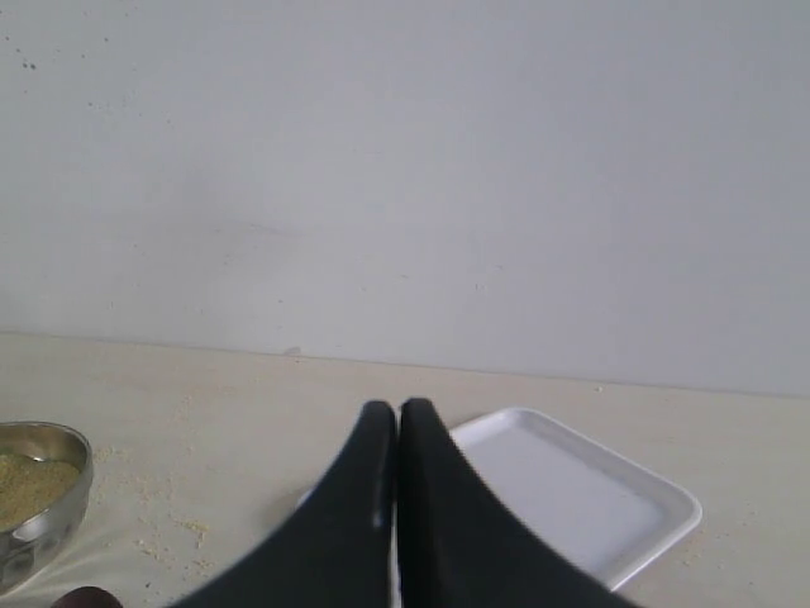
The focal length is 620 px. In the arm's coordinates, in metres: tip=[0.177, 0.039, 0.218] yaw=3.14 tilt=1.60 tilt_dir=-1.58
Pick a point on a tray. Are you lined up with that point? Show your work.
Tray: at (570, 487)
Where the gripper would land if it went straight down: below the image
Gap right in the image ≈ 0.141 m
Gap up in the image ≈ 0.322 m
Image right, in the arm's axes = (cos(yaw), sin(yaw)) = (cos(3.14), sin(3.14)) = (-1.000, 0.002)
Image up, in the arm's axes = (-sin(yaw), cos(yaw)) = (-0.002, -1.000)
Move = gap right × image right + gap up × image up = 0.141 × (-1.000, 0.002) + 0.322 × (-0.002, -1.000) = (-0.142, -0.322) m
Target = tip + move = (0.177, 0.039) + (-0.142, -0.322) = (0.035, -0.283) m
Distance to move = √((-0.142)² + (-0.322)²) = 0.352 m
Lined up (within 0.02 m)? 0.352 ≥ 0.02, so no
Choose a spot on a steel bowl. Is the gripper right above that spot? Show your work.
Steel bowl: at (51, 508)
Where the gripper would land if it went straight down: below the image
Gap right in the image ≈ -0.202 m
Gap up in the image ≈ 0.207 m
Image right, in the arm's axes = (cos(yaw), sin(yaw)) = (cos(3.14), sin(3.14)) = (-1.000, 0.002)
Image up, in the arm's axes = (-sin(yaw), cos(yaw)) = (-0.002, -1.000)
Move = gap right × image right + gap up × image up = -0.202 × (-1.000, 0.002) + 0.207 × (-0.002, -1.000) = (0.202, -0.207) m
Target = tip + move = (0.177, 0.039) + (0.202, -0.207) = (0.379, -0.168) m
Distance to move = √(0.202² + (-0.207)²) = 0.289 m
Lined up (within 0.02 m)? 0.289 ≥ 0.02, so no
